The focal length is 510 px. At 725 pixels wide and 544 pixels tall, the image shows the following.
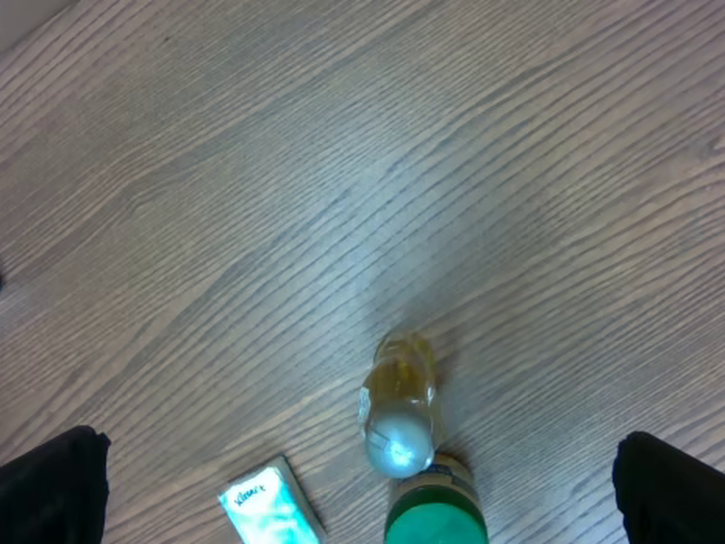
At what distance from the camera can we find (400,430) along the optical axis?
22.8cm

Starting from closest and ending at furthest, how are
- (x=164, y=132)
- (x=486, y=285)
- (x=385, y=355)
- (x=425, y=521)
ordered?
1. (x=425, y=521)
2. (x=385, y=355)
3. (x=486, y=285)
4. (x=164, y=132)

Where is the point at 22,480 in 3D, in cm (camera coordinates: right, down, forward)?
(-4.8, 3.0, 7.2)

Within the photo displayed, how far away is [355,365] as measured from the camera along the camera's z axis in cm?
39.6

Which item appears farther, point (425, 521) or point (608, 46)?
point (608, 46)

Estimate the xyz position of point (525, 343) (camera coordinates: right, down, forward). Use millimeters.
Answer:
(124, 54, 381)

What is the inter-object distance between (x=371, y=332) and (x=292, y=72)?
0.693 feet

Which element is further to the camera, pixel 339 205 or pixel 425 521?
pixel 339 205

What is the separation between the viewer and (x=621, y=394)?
1.229 feet

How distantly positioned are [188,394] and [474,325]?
0.769 feet

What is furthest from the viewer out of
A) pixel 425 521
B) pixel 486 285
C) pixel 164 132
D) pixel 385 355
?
pixel 164 132

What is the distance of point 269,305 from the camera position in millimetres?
402

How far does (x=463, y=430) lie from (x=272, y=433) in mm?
150

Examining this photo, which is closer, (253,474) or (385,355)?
(385,355)

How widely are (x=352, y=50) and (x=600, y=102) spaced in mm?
191

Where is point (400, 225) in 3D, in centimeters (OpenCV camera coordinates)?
(3.0, -3.5, 38.9)

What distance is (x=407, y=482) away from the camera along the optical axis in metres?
0.347

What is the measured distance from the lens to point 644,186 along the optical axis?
36.9cm

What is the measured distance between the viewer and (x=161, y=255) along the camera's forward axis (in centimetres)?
41.1

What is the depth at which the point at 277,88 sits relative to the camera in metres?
0.397

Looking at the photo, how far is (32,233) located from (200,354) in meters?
0.175

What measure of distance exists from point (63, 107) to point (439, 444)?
40.7cm

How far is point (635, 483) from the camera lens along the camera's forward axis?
0.087 m
